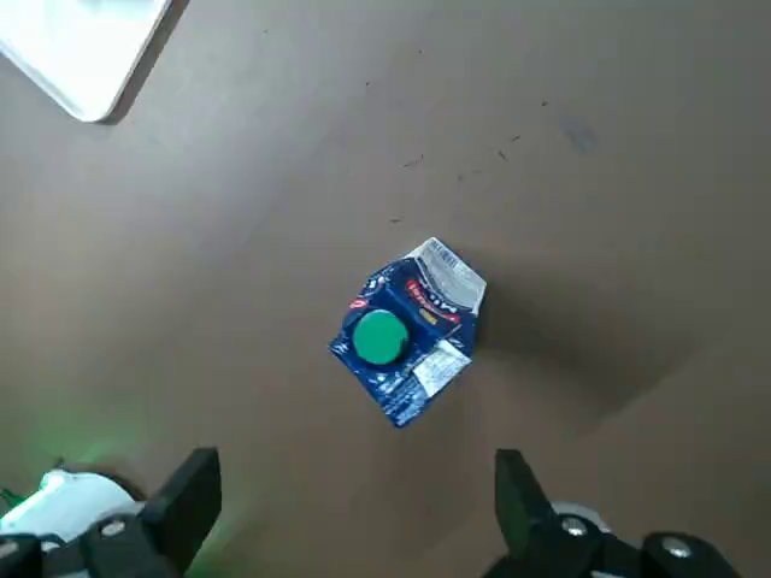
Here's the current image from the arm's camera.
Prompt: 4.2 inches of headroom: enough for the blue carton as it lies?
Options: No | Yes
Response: No

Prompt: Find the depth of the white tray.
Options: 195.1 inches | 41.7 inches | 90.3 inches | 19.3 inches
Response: 19.3 inches

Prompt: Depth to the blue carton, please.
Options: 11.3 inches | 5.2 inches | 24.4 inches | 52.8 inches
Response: 11.3 inches

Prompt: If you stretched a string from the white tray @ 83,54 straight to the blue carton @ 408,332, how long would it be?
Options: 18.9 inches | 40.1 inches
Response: 18.9 inches

